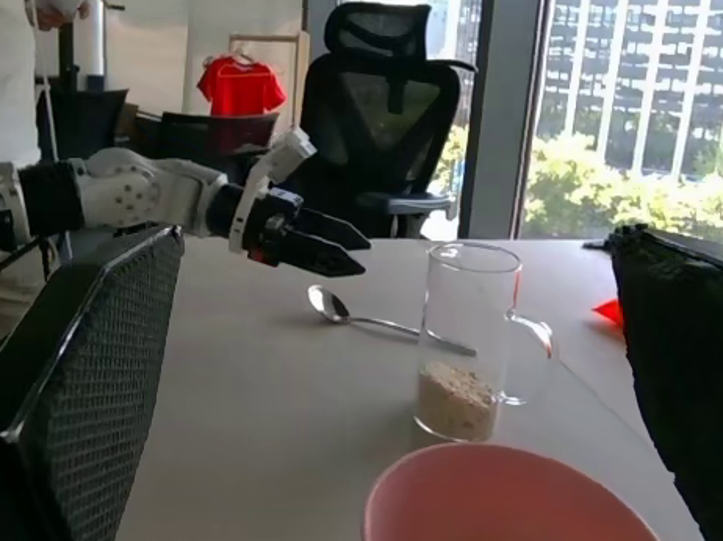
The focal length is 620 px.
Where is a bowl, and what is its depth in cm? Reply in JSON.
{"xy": [453, 499], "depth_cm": 33.4}
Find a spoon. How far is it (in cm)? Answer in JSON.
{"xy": [324, 300], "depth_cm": 58.3}
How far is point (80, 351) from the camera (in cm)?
6.5
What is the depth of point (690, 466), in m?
0.077
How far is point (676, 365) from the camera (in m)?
0.079
